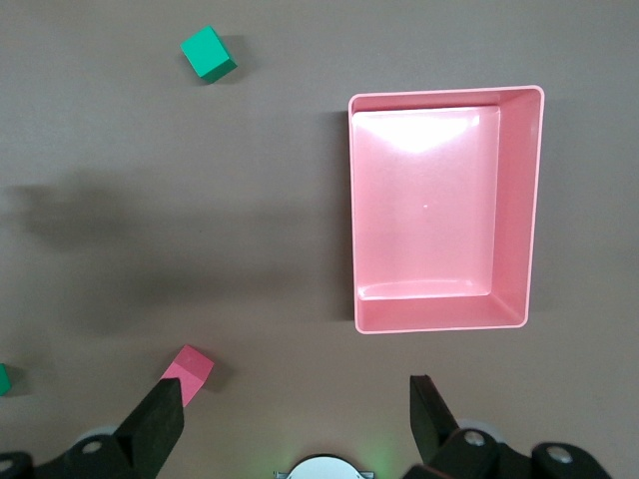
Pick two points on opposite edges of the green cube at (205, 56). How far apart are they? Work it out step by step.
Real size ≈ 5.0 cm
Edges: (192, 66), (223, 45)
Size in pixels = sqrt((223 - 192)^2 + (66 - 45)^2) = 37 px
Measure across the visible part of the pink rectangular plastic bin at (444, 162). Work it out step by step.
Real size ≈ 25.2 cm
Edges: (353, 212), (534, 207)
Size in pixels = sqrt((534 - 353)^2 + (212 - 207)^2) = 181 px
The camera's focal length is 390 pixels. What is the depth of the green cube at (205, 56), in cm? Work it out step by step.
Distance from the camera = focal length * real size / size in pixels = 390 * 5.0 / 37 = 52.7 cm
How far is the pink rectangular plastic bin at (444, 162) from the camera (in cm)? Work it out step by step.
Distance from the camera = focal length * real size / size in pixels = 390 * 25.2 / 181 = 54.3 cm
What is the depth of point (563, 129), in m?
0.568
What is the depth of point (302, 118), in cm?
57.3
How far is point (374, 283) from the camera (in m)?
0.633
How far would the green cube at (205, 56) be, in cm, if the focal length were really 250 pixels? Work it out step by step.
Distance from the camera = focal length * real size / size in pixels = 250 * 5.0 / 37 = 33.8 cm
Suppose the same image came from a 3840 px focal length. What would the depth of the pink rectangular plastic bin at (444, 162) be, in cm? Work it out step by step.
Distance from the camera = focal length * real size / size in pixels = 3840 * 25.2 / 181 = 534.6 cm
